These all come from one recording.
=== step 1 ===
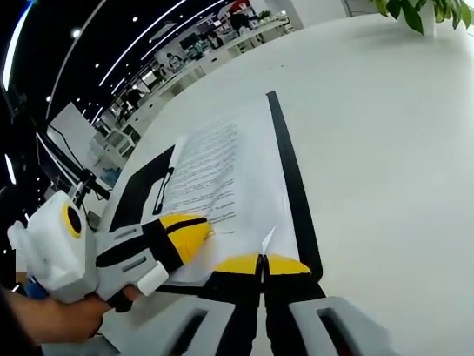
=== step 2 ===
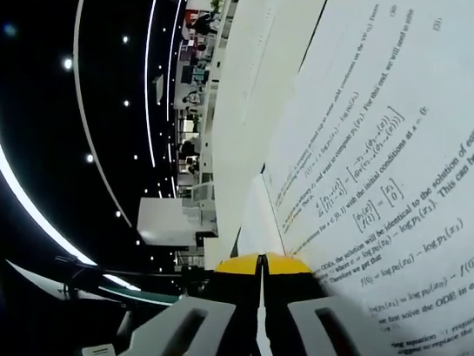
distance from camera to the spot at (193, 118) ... 541 centimetres.
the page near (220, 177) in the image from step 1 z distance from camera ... 22 centimetres.
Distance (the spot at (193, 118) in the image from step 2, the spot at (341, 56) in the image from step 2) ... 582 centimetres.
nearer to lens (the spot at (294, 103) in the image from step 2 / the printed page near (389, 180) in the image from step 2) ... The printed page near (389, 180) in the image from step 2.
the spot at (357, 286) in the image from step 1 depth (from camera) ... 9 centimetres.
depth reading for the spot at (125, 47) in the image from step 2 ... 274 centimetres.
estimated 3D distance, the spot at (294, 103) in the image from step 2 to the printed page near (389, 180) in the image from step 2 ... 8 centimetres.
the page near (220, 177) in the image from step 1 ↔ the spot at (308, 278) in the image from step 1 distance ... 16 centimetres.
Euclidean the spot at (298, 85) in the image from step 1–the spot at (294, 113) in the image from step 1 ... 9 centimetres.
